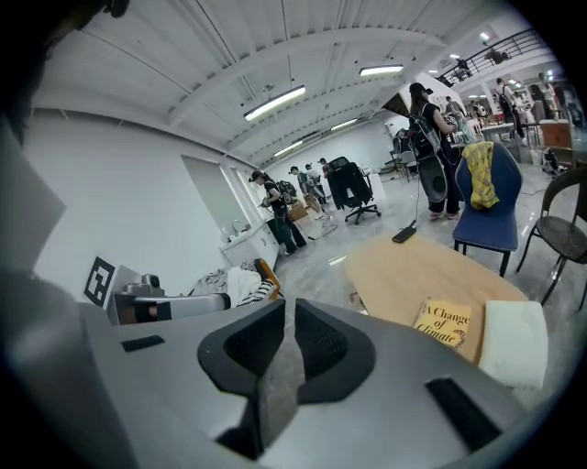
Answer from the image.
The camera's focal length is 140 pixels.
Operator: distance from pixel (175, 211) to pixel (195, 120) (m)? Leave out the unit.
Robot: 1.67
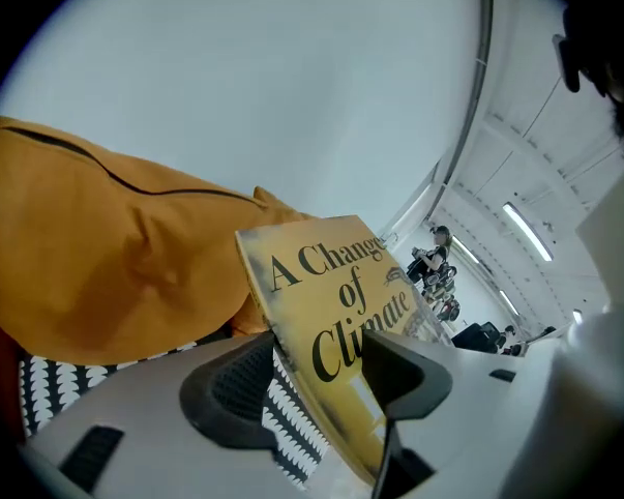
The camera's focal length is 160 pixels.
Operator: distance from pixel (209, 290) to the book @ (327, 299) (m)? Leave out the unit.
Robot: 0.19
